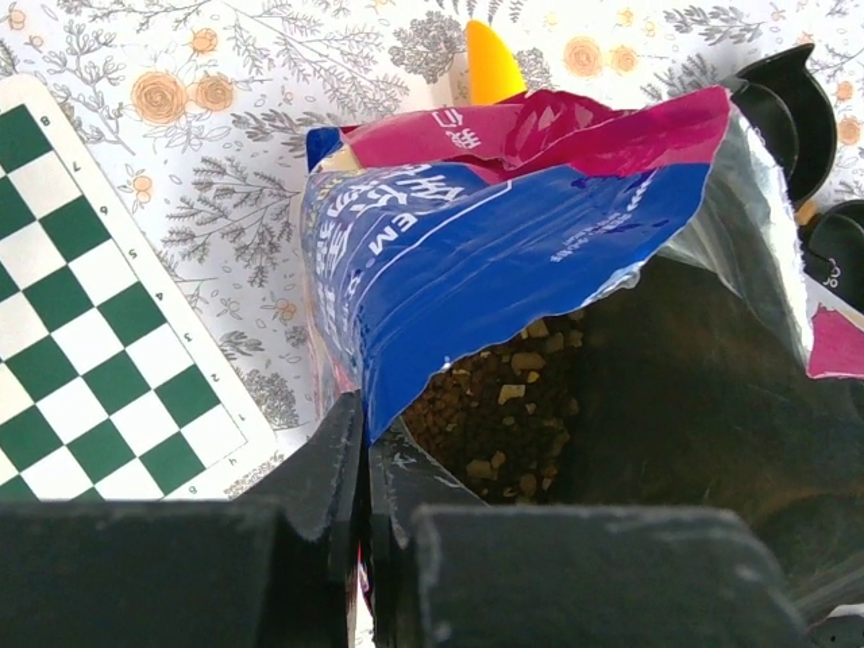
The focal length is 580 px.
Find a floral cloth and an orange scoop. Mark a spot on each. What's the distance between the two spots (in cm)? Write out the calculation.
Floral cloth: pixel (193, 84), depth: about 43.7 cm
Orange scoop: pixel (492, 66), depth: about 43.7 cm
Gap across the image: about 22.6 cm
Depth gap = 43.7 - 43.7 = 0.0 cm
Distance = sqrt(gap across the image^2 + depth gap^2) = sqrt(22.6^2 + 0.0^2) = 22.6 cm
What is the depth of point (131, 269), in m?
0.43
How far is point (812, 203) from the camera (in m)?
0.51
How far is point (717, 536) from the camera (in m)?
0.03
